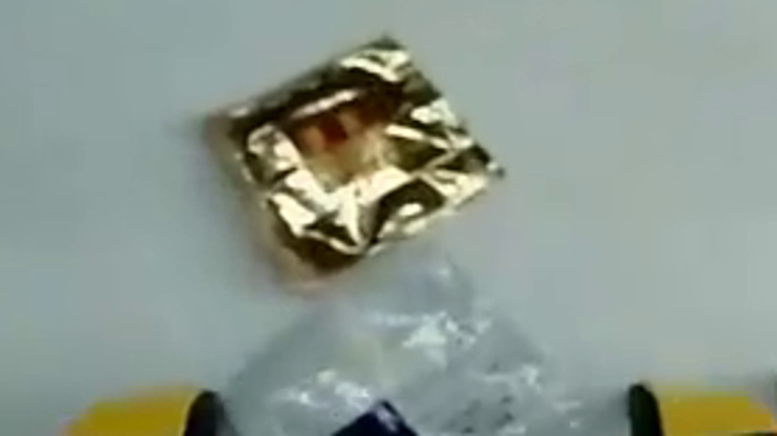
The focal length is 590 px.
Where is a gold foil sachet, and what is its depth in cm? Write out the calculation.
Position in the image: (356, 152)
Opposite edges: (254, 205), (452, 106)
Apparent span = √((452 − 254)² + (205 − 106)²) = 221 px
Physical span ≈ 6.1 cm
Depth = focal length × physical span ÷ apparent span = 590 × 6.1 ÷ 221 = 16.3 cm
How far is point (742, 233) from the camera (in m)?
0.140
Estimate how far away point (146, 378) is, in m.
0.123
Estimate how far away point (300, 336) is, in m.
0.130
